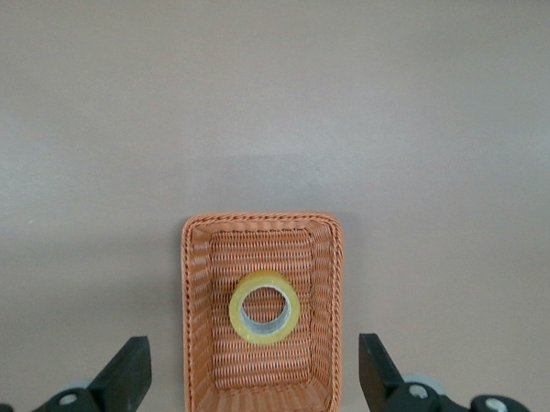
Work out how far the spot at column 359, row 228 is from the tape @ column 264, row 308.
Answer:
8.3 in.
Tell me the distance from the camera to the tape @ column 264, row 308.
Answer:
23.5 in.
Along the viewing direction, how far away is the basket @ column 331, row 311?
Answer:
21.9 in.
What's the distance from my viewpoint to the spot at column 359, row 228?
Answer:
23.7 in.
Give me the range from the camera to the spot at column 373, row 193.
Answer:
23.6 in.
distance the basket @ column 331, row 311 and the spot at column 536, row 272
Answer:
15.4 in.
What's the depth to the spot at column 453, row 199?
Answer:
24.0 in.
